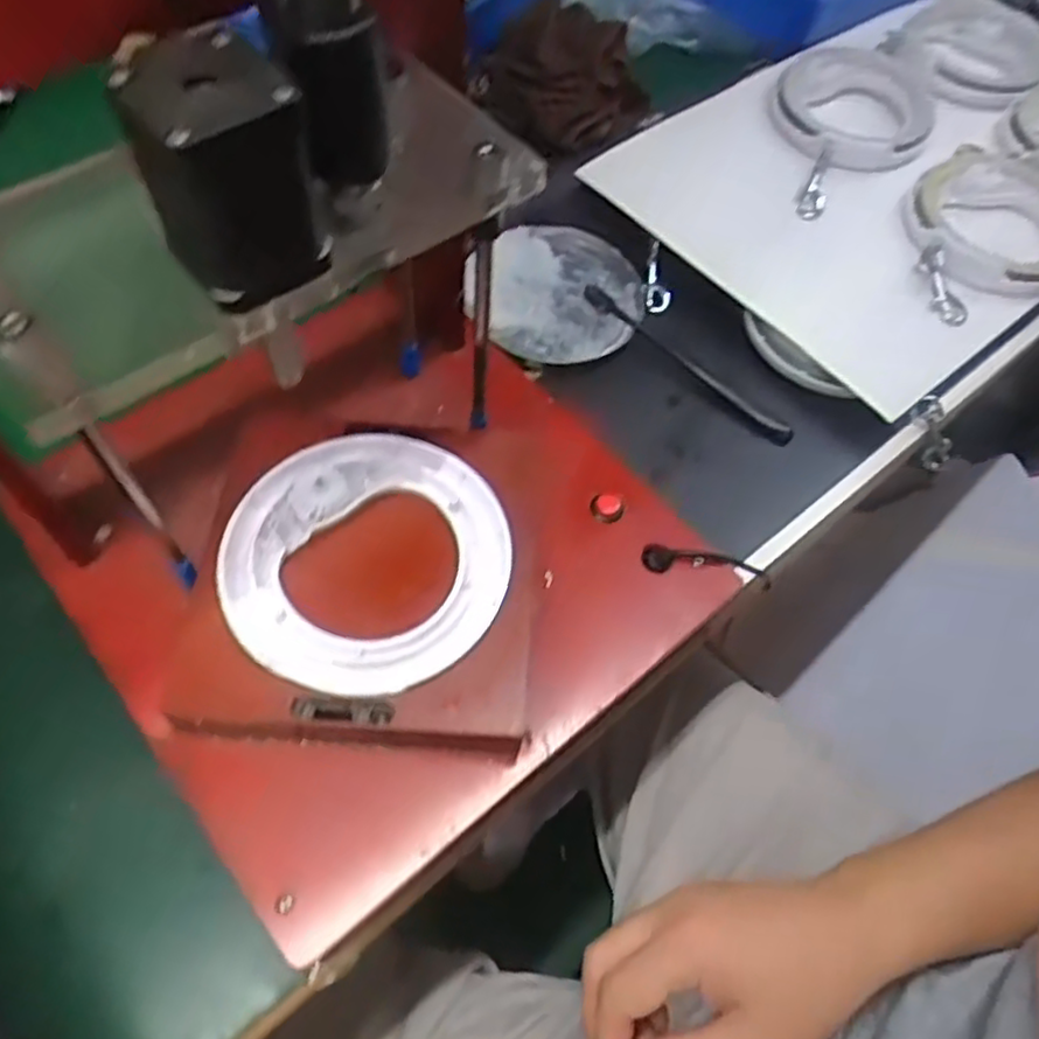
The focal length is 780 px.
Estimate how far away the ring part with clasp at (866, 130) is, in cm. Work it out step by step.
Opposite edges: (796, 197), (934, 113)
Real size parallel to the image plane: about 13.4 cm
Size in the image = sqrt((934 - 796)^2 + (197 - 113)^2) = 162 px
Depth = focal length * real size / size in the image = 780 * 13.4 / 162 = 64.5 cm
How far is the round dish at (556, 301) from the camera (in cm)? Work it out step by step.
Opposite edges: (491, 295), (643, 295)
Real size parallel to the image plane: about 11.1 cm
Size in the image = 643 - 491 = 152 px
Depth = focal length * real size / size in the image = 780 * 11.1 / 152 = 57.0 cm
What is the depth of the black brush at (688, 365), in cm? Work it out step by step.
Opposite edges: (585, 286), (789, 440)
Real size parallel to the image plane: about 17.6 cm
Size in the image = sqrt((789 - 585)^2 + (440 - 286)^2) = 256 px
Depth = focal length * real size / size in the image = 780 * 17.6 / 256 = 53.6 cm
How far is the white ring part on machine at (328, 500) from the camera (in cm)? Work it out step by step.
Opposite edges: (215, 564), (512, 564)
Real size parallel to the image plane: about 14.2 cm
Size in the image = 512 - 215 = 297 px
Depth = focal length * real size / size in the image = 780 * 14.2 / 297 = 37.3 cm
